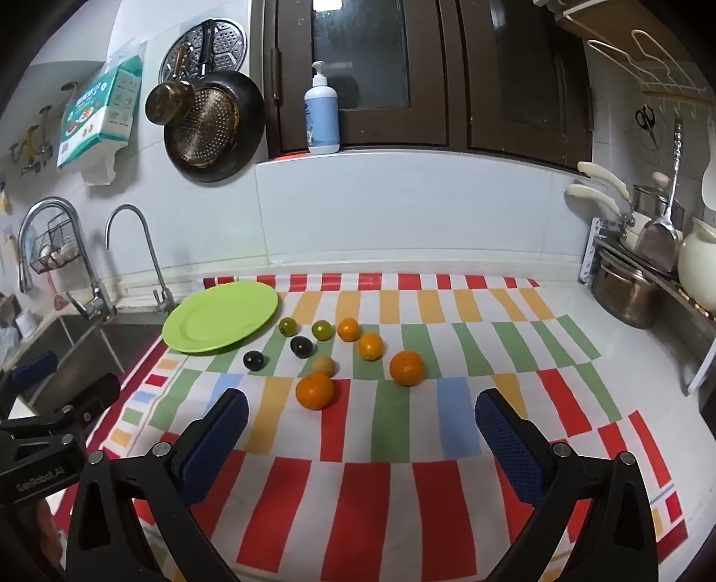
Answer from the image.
What is the distance between the camera and pixel (410, 526)? -> Around 167mm.
Depth of pixel (302, 179) from the viewer? -> Around 447mm.
Estimate the camera's range to pixel (208, 272). -> Around 532mm.
Pixel (192, 293) — depth? -> Around 541mm.
How much distance lies between pixel (410, 526) and pixel (208, 272), point to point? -> Around 578mm.
Tell me how far into the scene pixel (384, 295) sits, measured from the camera. -> Around 487mm.
Along the viewing direction, how far away is pixel (452, 246)? -> Around 508mm.
